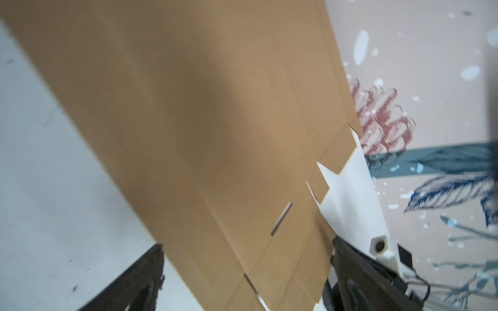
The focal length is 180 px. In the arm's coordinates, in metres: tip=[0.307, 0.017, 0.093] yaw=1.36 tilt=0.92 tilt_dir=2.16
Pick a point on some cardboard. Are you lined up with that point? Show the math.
Cardboard: at (203, 95)
Where the gripper would land, going straight down: (184, 222)
Error right in the picture ≈ 0.014 m
Error up in the picture ≈ 0.116 m
Picture right, in the arm's axes = (cos(yaw), sin(yaw)) = (cos(1.36), sin(1.36)) = (0.209, 0.978)
Picture up, in the arm's axes = (-sin(yaw), cos(yaw)) = (-0.978, 0.209)
Move = error right × picture right + error up × picture up = 0.014 × (0.209, 0.978) + 0.116 × (-0.978, 0.209) = (-0.111, 0.038) m
Goal = tip + move = (0.307, 0.017) + (-0.111, 0.038) = (0.196, 0.055) m
Length of the move = √((-0.111)² + 0.038²) = 0.117 m
Lined up (within 0.02 m)? 0.117 ≥ 0.02, so no
